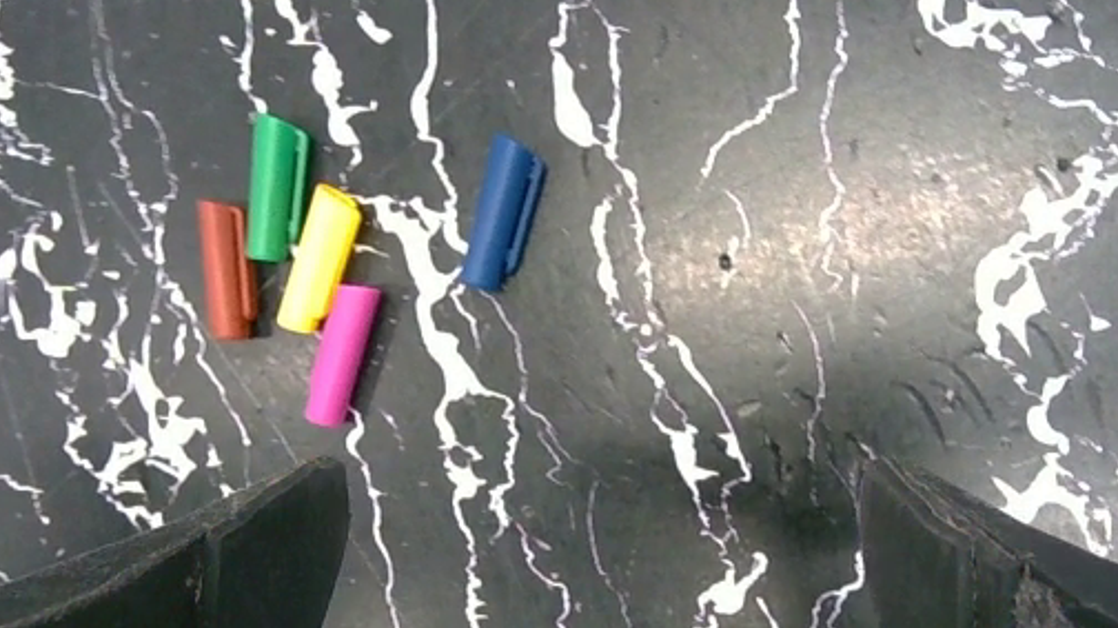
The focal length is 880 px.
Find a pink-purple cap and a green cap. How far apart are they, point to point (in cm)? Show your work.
Pink-purple cap: at (353, 305), depth ~ 24.4 cm
Green cap: at (280, 145), depth ~ 24.6 cm
Offset across the image ~ 5.1 cm
Depth offset = 24.6 - 24.4 = 0.2 cm
Total distance = sqrt(offset across the image**2 + depth offset**2) = sqrt(5.1**2 + 0.2**2) = 5.1 cm
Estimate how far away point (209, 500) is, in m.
0.268
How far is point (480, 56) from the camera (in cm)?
24.3
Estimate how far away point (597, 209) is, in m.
0.238
